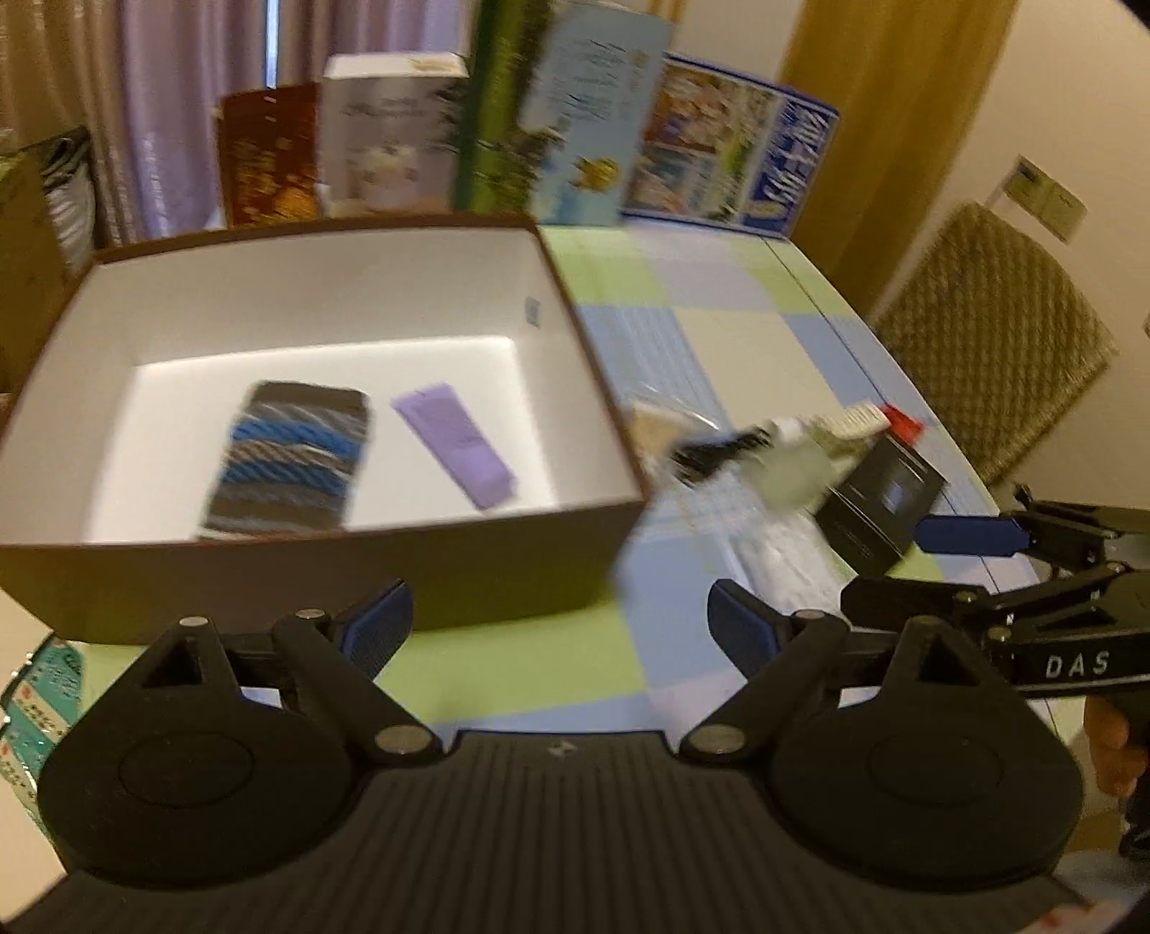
Looking at the purple tube and the woven chair, what sits nearer the lens is the purple tube.
The purple tube is roughly 3.5 centimeters across.
The actual distance between the purple tube at (457, 446) and the blue-and-grey striped pack at (292, 460) is close to 10.7 centimeters.
The segment joining the woven chair at (1000, 338) and the brown box at (324, 557) has a length of 106.8 centimeters.
